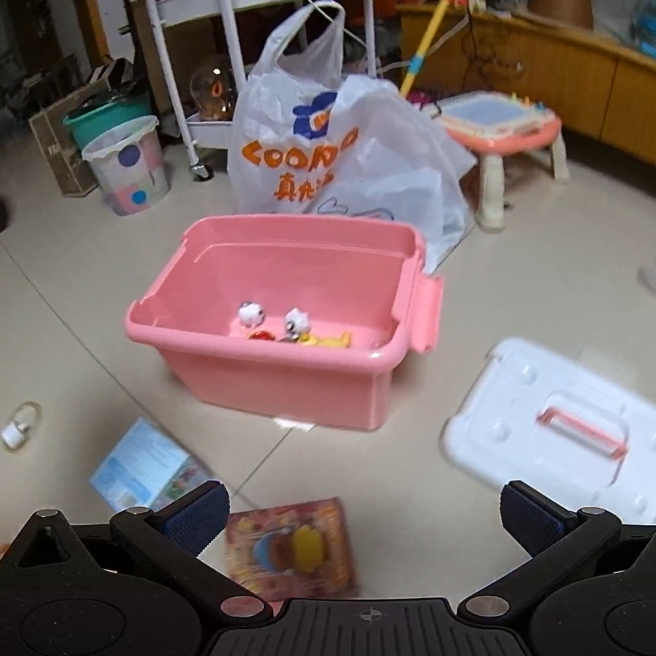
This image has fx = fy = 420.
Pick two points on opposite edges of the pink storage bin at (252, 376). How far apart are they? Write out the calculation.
Real size ≈ 23.3 cm
Opposite edges: (269, 417), (295, 214)
Size in the image = √((295 − 269)² + (417 − 214)²) = 205 px
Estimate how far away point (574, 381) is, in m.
0.465
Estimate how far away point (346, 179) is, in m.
0.561
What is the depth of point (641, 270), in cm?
61.1
